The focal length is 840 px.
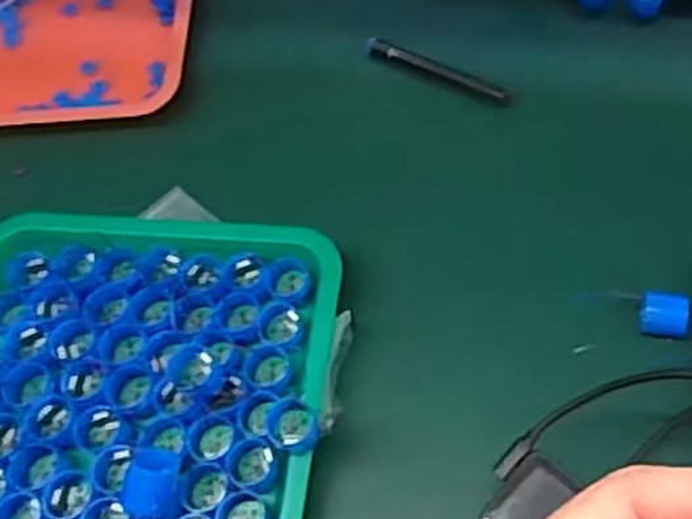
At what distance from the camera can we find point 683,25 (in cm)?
67.9

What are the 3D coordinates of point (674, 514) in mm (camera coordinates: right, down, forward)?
(70, 55, 174)

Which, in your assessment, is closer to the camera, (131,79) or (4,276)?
(4,276)

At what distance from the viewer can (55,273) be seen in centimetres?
63.8

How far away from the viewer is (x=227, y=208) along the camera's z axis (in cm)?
74.4

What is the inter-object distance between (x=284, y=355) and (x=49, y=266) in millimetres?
183

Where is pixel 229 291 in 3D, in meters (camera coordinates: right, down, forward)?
(-0.078, 0.021, 0.614)

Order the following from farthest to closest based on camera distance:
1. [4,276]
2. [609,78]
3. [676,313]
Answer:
[609,78] > [4,276] > [676,313]

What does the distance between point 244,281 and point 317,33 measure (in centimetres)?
24.3

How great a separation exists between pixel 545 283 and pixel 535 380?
3.51 inches

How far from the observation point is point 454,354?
76.6 cm

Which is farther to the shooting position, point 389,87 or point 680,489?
point 389,87

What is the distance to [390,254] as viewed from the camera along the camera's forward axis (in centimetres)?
76.3

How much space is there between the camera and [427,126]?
0.739 m

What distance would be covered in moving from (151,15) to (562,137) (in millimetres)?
381

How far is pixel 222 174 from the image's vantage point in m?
0.738

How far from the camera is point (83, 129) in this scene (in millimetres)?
735

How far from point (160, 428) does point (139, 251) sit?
0.413 feet

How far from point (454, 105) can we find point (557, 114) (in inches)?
3.67

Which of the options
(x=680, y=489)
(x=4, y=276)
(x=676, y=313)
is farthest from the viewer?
(x=4, y=276)

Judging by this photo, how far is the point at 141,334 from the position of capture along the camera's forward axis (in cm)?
61.0

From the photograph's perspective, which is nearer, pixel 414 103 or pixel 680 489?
pixel 680 489

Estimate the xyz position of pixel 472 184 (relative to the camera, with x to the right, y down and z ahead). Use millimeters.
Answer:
(114, -68, 748)
